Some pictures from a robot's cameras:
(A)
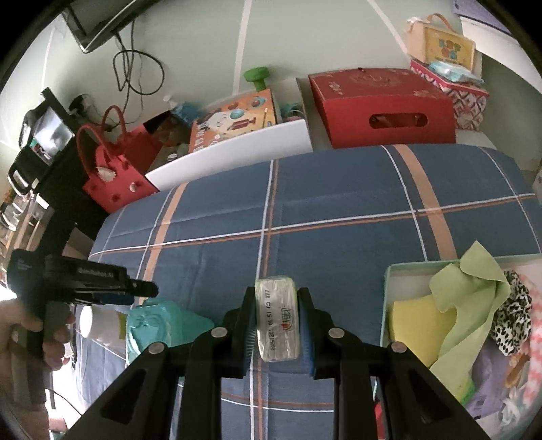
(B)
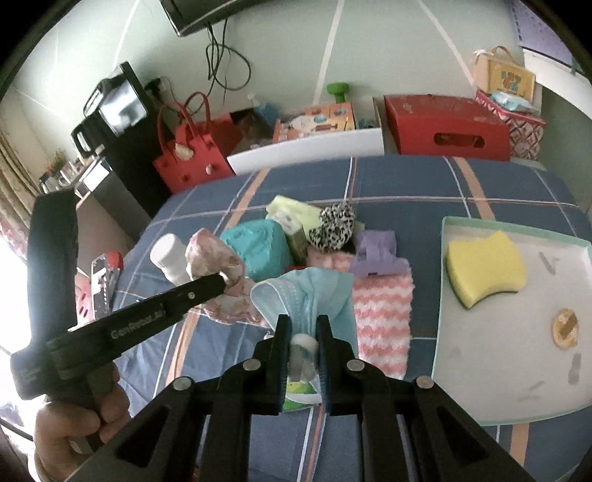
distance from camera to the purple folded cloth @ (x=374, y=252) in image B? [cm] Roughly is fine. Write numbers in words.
twenty-three centimetres
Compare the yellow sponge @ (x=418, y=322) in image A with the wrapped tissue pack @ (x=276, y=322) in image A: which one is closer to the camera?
the wrapped tissue pack
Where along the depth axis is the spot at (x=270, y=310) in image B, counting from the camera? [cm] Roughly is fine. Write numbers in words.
thirteen centimetres
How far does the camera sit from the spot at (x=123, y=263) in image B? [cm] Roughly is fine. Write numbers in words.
fifty-two centimetres
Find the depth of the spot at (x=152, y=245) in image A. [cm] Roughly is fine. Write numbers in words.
thirty-four centimetres
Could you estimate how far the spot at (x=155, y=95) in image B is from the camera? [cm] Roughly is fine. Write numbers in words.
sixty-two centimetres
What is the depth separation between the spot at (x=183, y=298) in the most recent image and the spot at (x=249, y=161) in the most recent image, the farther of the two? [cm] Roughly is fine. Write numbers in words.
forty-two centimetres
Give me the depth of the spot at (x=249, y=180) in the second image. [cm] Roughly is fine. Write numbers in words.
fifty centimetres
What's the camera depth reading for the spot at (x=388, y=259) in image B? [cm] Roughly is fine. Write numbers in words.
twenty-two centimetres
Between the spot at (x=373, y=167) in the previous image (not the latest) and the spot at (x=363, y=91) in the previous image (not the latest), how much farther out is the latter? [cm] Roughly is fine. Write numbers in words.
five centimetres
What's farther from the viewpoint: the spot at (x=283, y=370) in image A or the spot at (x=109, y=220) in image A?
the spot at (x=109, y=220) in image A
